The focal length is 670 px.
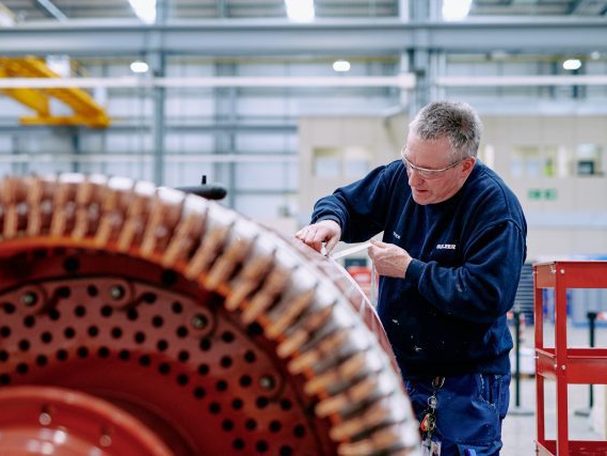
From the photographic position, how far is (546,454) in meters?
3.18

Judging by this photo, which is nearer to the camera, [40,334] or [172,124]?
[40,334]

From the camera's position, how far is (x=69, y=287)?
2.30 ft

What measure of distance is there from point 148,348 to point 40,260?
0.15 metres

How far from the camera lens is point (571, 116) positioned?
12356 mm

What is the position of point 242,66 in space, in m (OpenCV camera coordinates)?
(-1.65, -4.37, 18.18)

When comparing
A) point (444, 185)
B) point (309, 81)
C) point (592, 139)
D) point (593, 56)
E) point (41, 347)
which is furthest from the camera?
point (593, 56)

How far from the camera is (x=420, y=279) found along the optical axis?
176 centimetres

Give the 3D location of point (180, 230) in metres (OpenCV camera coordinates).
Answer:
(-0.11, 0.00, 0.60)

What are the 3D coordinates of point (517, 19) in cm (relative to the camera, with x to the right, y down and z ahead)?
(308, -299, 966)

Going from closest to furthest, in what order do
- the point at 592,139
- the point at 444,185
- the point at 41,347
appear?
the point at 41,347 → the point at 444,185 → the point at 592,139

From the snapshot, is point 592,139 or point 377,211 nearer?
point 377,211

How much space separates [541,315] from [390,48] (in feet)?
23.9

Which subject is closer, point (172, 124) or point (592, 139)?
point (592, 139)

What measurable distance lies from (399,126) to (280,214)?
20.9ft

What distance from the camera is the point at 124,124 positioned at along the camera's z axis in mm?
17942

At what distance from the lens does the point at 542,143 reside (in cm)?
1243

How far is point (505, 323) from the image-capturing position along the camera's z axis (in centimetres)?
206

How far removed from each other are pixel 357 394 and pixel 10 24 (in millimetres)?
11661

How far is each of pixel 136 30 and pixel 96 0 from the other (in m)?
6.81

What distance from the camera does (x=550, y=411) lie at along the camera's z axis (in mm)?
6459

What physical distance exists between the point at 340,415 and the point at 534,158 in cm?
1311

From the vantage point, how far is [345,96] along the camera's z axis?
17.7m
